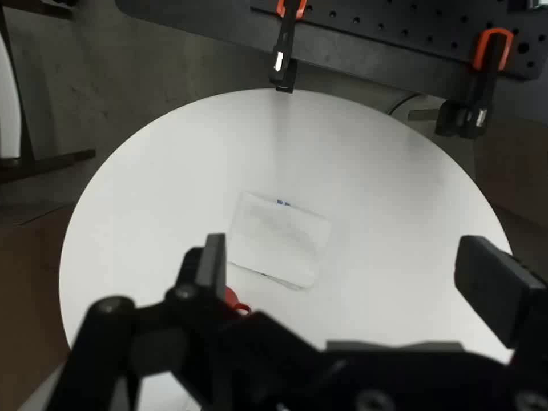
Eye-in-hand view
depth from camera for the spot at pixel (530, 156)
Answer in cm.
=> 106.4
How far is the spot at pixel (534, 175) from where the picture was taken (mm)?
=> 1056
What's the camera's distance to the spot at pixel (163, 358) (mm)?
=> 112
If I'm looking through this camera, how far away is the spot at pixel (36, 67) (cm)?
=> 149.7
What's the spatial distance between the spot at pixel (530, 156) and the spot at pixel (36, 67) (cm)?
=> 160.7
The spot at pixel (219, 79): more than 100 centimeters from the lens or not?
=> yep
